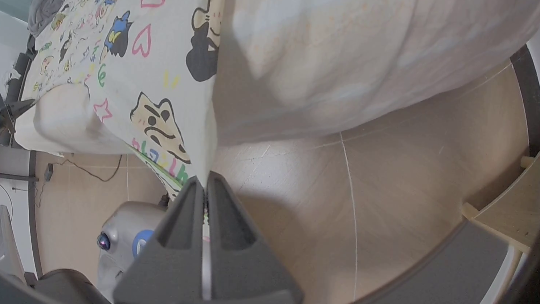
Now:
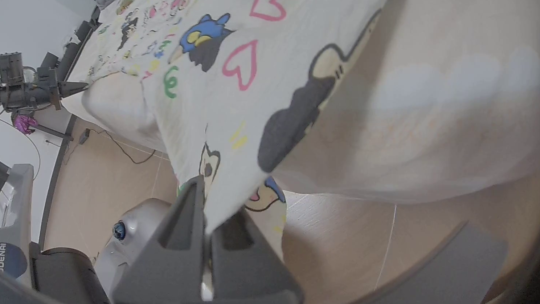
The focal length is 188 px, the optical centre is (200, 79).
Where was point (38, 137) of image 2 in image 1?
[4, 187]
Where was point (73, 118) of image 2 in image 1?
[32, 155]
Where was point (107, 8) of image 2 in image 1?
[41, 34]
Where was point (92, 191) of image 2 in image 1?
[73, 224]
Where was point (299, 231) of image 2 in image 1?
[265, 193]
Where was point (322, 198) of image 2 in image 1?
[275, 158]
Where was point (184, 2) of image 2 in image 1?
[103, 11]
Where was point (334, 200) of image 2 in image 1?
[286, 156]
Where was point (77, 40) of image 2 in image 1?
[17, 75]
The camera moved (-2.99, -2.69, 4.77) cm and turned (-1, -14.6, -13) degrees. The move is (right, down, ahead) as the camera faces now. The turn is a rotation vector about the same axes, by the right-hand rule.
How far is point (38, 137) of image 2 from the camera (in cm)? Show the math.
Same point in image 1: (4, 187)
Lens distortion: too large to triangulate
Depth by eye ≈ 200.2 cm
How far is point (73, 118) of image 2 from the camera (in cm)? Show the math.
Same point in image 1: (32, 155)
Lens distortion: too large to triangulate
Depth by eye ≈ 232.9 cm
